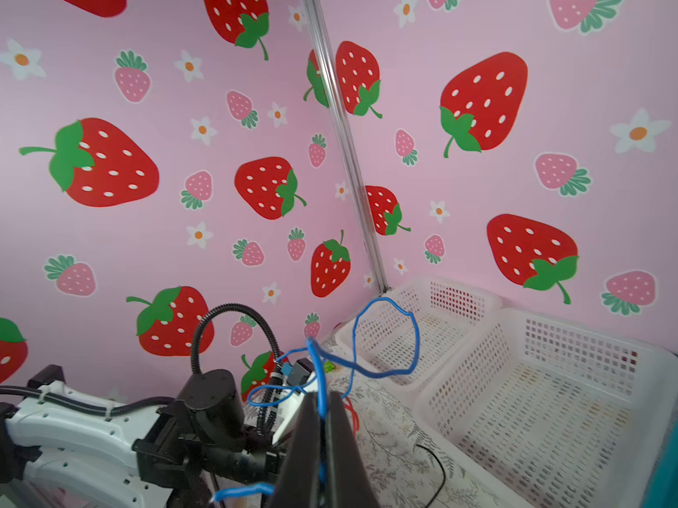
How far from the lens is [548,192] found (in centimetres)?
59.2

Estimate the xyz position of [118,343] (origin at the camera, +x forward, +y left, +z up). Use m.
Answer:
(0.629, 0.507, -0.191)

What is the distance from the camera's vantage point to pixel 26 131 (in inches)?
19.56

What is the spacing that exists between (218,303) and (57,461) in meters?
0.403

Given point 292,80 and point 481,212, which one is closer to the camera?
point 481,212

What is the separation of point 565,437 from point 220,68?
1001 millimetres

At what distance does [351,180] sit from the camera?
96.7 centimetres

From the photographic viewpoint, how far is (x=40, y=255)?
53.1cm

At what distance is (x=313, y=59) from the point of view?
0.834m

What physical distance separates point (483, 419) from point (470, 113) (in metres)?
0.587

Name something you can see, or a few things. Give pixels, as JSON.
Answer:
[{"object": "blue cable", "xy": [383, 339]}]

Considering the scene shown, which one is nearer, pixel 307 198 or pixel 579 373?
pixel 579 373

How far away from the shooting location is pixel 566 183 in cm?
56.3

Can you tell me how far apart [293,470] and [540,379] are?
706 millimetres

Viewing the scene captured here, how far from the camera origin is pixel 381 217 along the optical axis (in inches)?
38.62

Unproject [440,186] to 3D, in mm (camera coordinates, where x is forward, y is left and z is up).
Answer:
(766, -266, 167)

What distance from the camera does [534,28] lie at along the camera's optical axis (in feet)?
1.637

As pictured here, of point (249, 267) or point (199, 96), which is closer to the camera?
point (199, 96)
